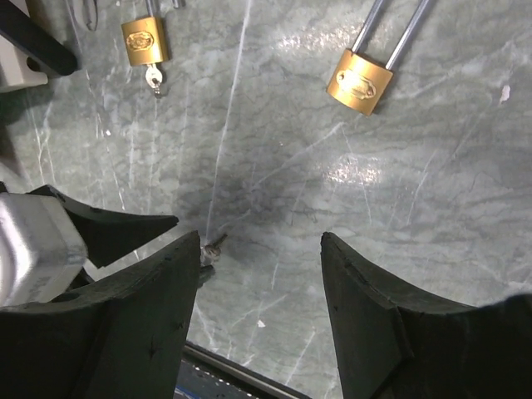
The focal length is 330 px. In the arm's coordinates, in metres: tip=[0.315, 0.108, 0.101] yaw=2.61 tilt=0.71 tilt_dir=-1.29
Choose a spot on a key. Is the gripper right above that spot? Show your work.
Key: at (154, 75)
Spot straight below the gripper: (336, 179)
Gap right in the image: about -0.157 m
Gap up in the image: about 0.063 m
Image right, in the arm's axes = (cos(yaw), sin(yaw)) = (cos(2.61), sin(2.61)) = (-0.862, 0.507)
Image up, in the arm's axes = (-sin(yaw), cos(yaw)) = (-0.507, -0.862)
Move = gap right * image right + gap up * image up = -0.157 * (-0.862, 0.507) + 0.063 * (-0.507, -0.862) = (0.103, -0.134) m
New position = tip + move = (0.315, 0.108) + (0.103, -0.134) = (0.418, -0.026) m
Length of the move = sqrt(0.103^2 + (-0.134)^2) = 0.169 m
Lined up (within 0.02 m)? 0.169 >= 0.02, so no
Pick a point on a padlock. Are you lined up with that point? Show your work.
Padlock: at (145, 39)
Spot straight below the gripper: (336, 179)
Gap right in the image: about -0.154 m
Gap up in the image: about 0.090 m
Image right, in the arm's axes = (cos(yaw), sin(yaw)) = (cos(2.61), sin(2.61)) = (-0.862, 0.507)
Image up, in the arm's axes = (-sin(yaw), cos(yaw)) = (-0.507, -0.862)
Move = gap right * image right + gap up * image up = -0.154 * (-0.862, 0.507) + 0.090 * (-0.507, -0.862) = (0.087, -0.156) m
New position = tip + move = (0.315, 0.108) + (0.087, -0.156) = (0.402, -0.048) m
Length of the move = sqrt(0.087^2 + (-0.156)^2) = 0.179 m
Lined up (within 0.02 m)? 0.179 >= 0.02, so no
